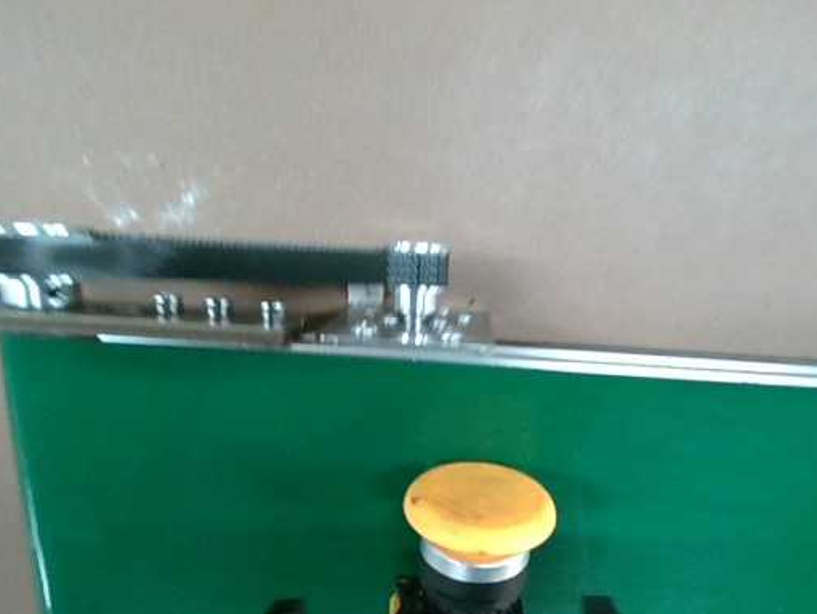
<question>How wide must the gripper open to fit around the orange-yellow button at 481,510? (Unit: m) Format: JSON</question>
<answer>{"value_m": 0.039}</answer>
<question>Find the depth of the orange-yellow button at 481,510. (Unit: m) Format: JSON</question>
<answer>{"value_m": 0.161}</answer>
